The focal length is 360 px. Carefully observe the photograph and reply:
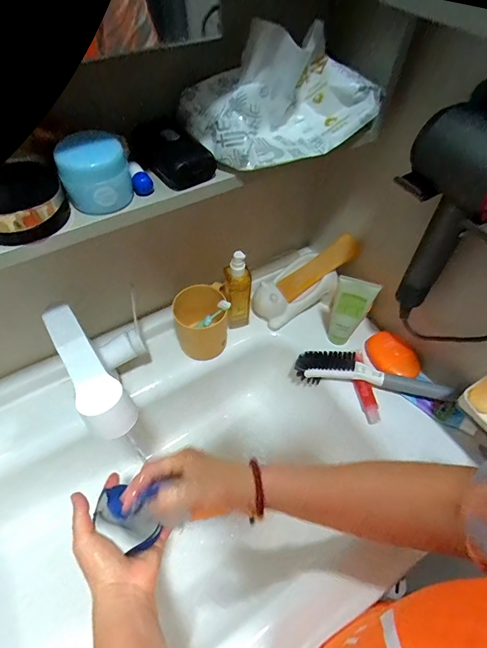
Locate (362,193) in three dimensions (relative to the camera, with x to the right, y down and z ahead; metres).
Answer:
(0.184, -0.202, 0.558)

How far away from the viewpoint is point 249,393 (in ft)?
2.168

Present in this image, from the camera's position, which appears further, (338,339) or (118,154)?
(338,339)

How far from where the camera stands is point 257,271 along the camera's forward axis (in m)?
0.731

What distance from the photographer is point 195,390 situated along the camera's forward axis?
65.2 cm

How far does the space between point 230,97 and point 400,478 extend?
1.337ft

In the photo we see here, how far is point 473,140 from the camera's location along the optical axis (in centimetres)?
32.9

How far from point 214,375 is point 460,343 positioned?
388mm

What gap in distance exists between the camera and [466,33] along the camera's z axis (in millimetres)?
299

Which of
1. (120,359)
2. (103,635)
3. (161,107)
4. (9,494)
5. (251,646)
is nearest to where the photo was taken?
(103,635)

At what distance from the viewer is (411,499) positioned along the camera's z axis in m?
0.336

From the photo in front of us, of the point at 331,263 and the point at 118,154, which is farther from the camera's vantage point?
the point at 331,263

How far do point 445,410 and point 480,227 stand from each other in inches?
12.06

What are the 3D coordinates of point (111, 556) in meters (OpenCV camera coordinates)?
(-0.137, 0.241, 0.373)

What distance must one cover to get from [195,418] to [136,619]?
34.9 centimetres

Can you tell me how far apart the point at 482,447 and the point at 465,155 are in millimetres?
391

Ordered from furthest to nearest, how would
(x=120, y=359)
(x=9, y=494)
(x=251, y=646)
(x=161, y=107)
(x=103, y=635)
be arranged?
(x=9, y=494) > (x=120, y=359) > (x=251, y=646) > (x=161, y=107) > (x=103, y=635)

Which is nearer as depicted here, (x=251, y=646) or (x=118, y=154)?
(x=118, y=154)

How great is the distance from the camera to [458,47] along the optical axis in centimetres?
33.2

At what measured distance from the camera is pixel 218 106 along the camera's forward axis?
0.361 metres

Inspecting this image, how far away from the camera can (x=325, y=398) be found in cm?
61.1

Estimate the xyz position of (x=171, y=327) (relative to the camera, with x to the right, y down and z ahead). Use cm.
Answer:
(-12.5, 0.7, 62.1)

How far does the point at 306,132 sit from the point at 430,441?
1.491ft
